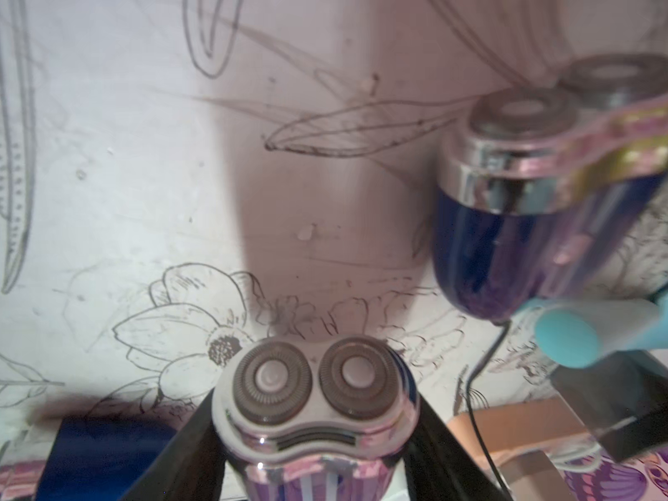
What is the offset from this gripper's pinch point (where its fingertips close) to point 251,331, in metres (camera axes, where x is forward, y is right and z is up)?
(0.021, -0.029, 0.017)

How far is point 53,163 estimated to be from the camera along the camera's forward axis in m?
0.06

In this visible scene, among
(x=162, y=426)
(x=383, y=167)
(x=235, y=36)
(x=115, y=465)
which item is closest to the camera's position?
(x=235, y=36)

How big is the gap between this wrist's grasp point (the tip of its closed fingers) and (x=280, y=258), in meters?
0.05

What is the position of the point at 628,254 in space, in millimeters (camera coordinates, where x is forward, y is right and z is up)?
(159, 155, -2)

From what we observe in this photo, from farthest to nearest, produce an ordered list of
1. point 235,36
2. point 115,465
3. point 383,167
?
point 115,465 > point 383,167 > point 235,36

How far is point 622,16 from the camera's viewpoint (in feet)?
0.25

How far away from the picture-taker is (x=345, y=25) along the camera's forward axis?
6.3 cm

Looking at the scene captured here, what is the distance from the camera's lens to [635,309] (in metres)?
0.17

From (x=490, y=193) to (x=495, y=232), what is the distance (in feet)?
0.03

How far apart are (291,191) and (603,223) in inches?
3.18

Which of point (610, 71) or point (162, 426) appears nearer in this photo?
point (610, 71)

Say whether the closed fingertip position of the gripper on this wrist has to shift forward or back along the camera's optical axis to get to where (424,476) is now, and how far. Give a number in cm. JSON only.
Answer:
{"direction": "back", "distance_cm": 2.3}

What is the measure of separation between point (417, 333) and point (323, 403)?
0.313ft

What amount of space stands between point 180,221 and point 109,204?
1.7 cm

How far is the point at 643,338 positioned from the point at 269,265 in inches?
10.50

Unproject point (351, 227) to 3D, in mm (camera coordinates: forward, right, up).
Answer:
(98, 6, 8)

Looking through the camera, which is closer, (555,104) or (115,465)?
(555,104)

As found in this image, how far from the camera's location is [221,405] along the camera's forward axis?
7.0 centimetres

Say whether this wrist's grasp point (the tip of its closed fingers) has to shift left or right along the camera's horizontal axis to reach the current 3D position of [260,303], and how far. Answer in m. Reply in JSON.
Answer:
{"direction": "left", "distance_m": 0.023}

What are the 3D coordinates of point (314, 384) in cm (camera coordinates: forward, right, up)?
(7.3, -0.5, -3.2)

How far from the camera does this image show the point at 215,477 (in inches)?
2.97

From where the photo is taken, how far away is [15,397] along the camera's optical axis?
0.340 feet

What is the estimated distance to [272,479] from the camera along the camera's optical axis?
65 mm

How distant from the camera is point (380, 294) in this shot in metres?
0.12

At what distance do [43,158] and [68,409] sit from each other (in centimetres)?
11.2

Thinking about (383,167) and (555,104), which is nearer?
(555,104)
